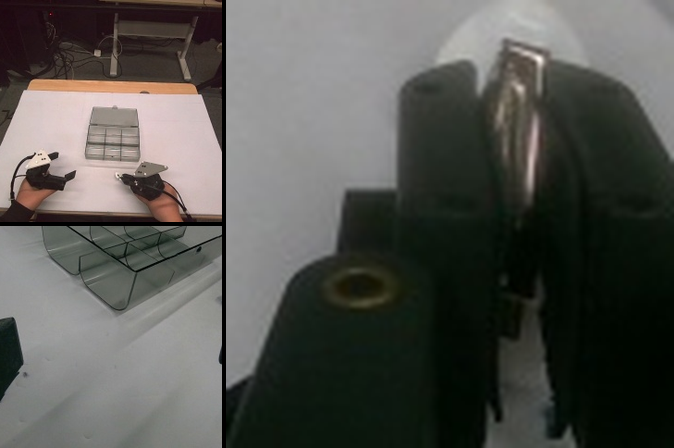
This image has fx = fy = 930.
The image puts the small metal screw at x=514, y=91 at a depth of 0.10 meters.
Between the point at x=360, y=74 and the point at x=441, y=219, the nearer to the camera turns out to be the point at x=441, y=219.
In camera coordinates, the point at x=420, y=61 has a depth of 0.14 meters.
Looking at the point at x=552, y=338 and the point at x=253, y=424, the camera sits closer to the point at x=253, y=424.
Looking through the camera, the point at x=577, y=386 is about 0.08 meters away.
